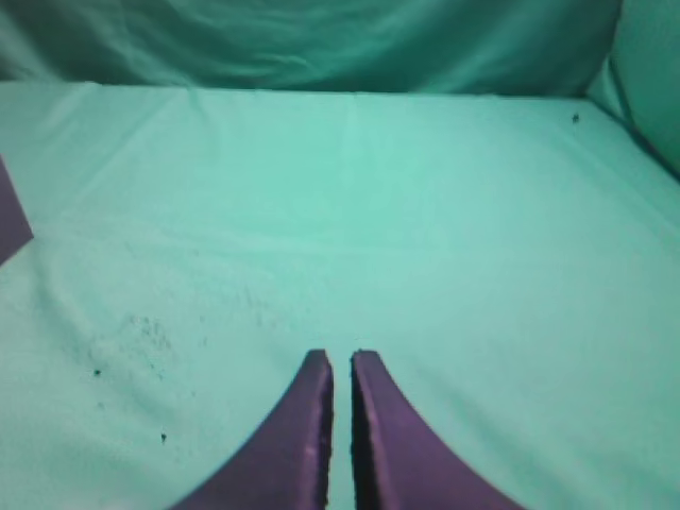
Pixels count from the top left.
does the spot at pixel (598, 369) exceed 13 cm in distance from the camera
Yes
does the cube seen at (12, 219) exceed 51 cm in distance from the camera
No
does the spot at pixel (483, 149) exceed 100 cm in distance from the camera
No
